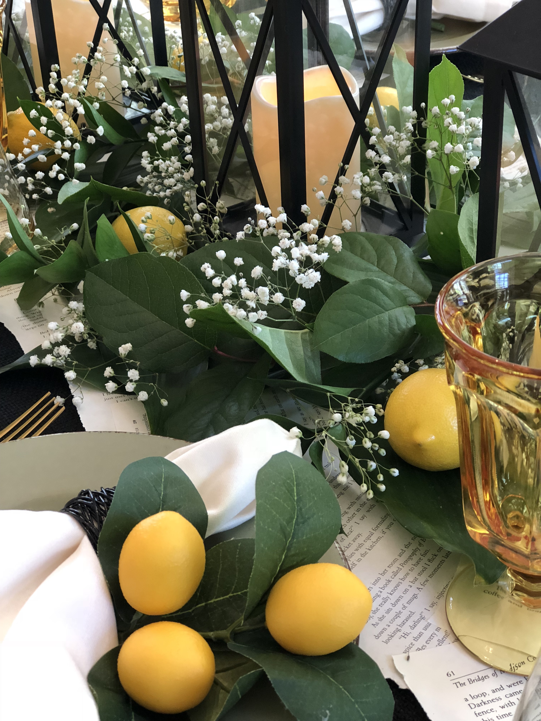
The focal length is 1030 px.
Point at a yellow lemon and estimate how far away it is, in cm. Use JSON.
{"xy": [317, 609], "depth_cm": 44.0}
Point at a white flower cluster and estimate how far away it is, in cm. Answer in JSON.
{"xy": [285, 266], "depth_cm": 64.4}
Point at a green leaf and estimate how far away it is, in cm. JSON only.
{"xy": [290, 521], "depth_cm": 45.7}
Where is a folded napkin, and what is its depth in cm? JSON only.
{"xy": [231, 468], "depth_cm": 52.2}
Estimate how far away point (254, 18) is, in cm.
66.8
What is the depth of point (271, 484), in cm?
45.0
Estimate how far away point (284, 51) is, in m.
0.642
